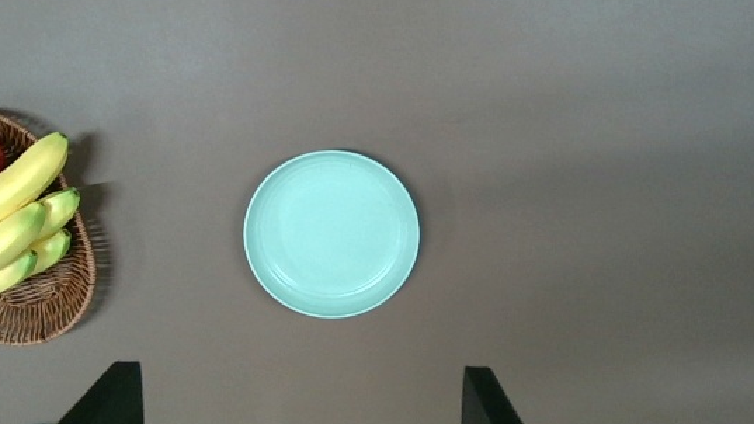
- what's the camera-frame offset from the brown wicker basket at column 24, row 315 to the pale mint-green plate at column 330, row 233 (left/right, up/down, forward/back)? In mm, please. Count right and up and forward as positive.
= [+366, +99, -9]
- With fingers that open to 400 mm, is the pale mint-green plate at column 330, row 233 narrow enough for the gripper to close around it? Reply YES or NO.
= YES
